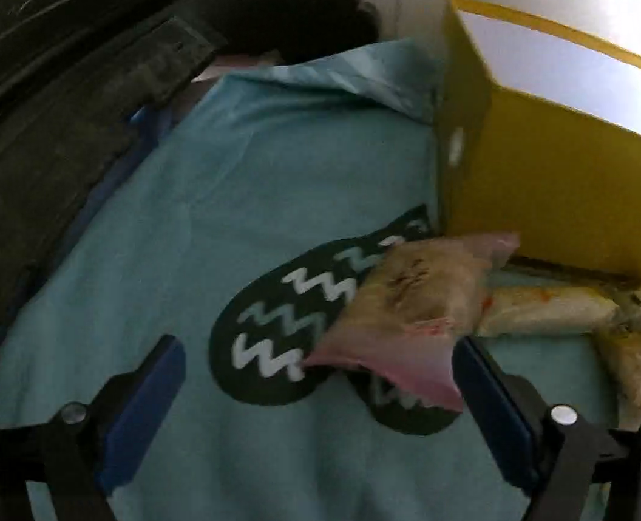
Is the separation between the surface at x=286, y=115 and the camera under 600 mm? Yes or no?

Yes

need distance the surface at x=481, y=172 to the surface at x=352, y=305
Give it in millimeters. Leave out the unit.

92

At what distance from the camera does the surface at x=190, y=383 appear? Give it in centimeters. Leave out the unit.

18

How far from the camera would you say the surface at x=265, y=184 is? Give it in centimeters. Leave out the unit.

27

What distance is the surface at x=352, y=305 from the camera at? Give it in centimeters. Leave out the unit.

18

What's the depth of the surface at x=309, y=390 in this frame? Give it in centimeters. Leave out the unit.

18

